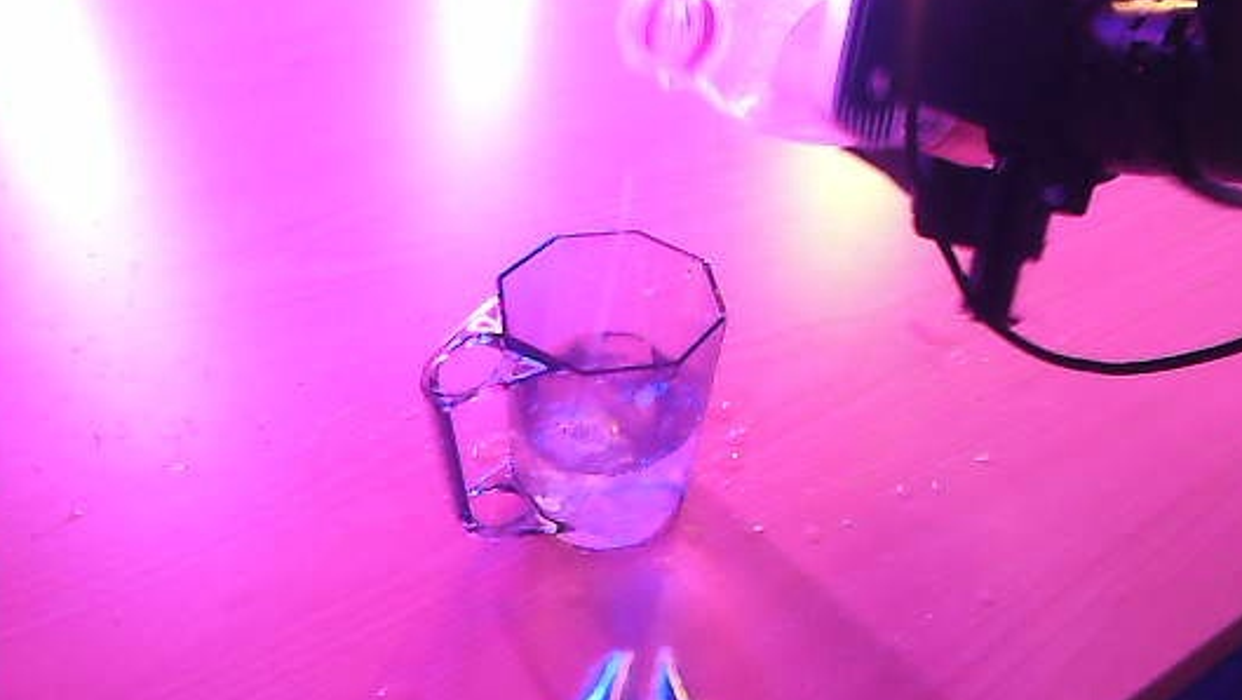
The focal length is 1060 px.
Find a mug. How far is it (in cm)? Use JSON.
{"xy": [588, 412], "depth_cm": 36.3}
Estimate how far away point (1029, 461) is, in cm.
47.5
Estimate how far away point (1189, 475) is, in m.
0.478
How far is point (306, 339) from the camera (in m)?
0.491
